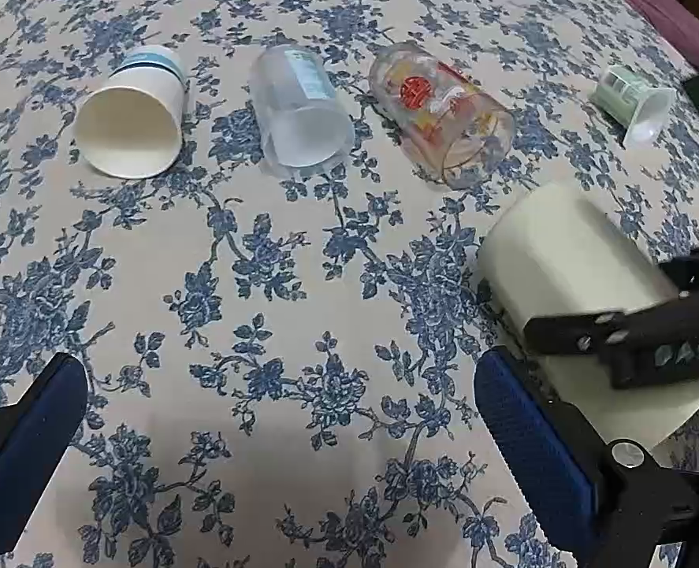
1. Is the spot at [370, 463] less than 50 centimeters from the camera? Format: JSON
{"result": true}
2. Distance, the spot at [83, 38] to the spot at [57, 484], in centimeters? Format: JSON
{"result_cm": 40.3}
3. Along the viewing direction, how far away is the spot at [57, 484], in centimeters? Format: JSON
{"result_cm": 18.7}
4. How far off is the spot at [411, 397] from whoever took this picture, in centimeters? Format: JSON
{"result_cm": 24.1}
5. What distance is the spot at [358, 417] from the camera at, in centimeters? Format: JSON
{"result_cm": 23.3}
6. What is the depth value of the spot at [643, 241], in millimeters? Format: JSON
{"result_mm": 328}
